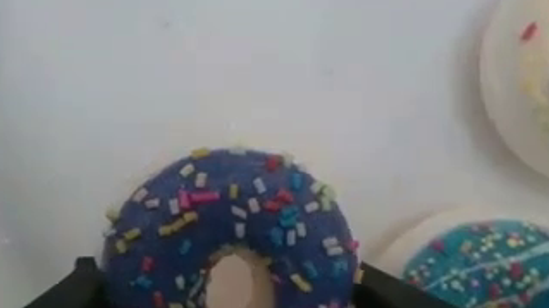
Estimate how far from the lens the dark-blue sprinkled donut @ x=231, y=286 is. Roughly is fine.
9 cm.
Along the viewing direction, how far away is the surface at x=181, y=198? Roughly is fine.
9 cm.
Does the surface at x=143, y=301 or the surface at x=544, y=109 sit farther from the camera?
The surface at x=544, y=109.
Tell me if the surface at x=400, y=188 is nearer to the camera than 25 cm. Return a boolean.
True
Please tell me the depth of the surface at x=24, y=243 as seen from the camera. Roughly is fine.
11 cm.
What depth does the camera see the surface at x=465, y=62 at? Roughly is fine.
13 cm.
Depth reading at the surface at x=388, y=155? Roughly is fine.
13 cm.
